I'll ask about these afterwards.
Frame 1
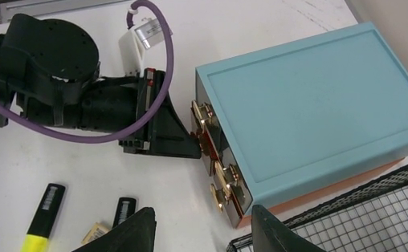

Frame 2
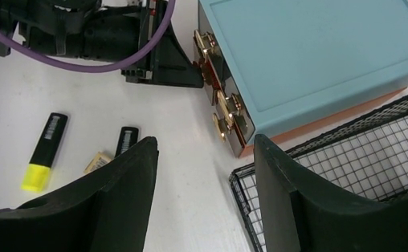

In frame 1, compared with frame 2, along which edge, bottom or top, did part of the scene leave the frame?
bottom
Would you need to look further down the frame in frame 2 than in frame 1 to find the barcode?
no
